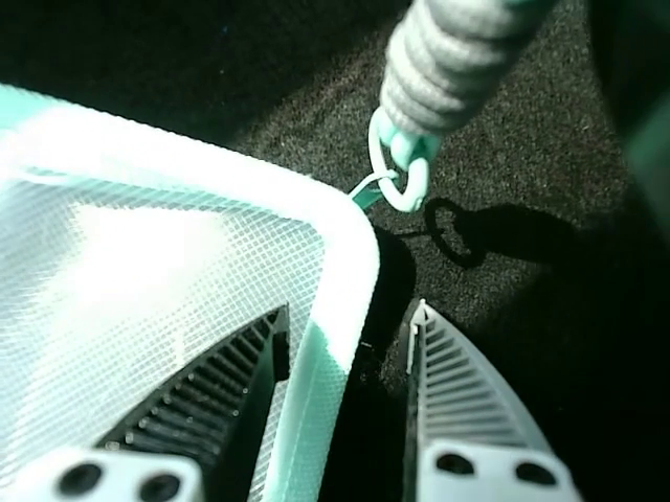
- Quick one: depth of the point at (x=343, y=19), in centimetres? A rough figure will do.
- 16 cm
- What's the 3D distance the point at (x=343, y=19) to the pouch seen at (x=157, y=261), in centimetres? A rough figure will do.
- 10 cm
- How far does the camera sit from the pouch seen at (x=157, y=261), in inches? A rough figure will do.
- 6 in
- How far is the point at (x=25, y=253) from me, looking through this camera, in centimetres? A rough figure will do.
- 14 cm
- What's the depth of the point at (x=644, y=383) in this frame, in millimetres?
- 156 mm
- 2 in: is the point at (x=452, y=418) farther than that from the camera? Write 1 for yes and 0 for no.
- 1
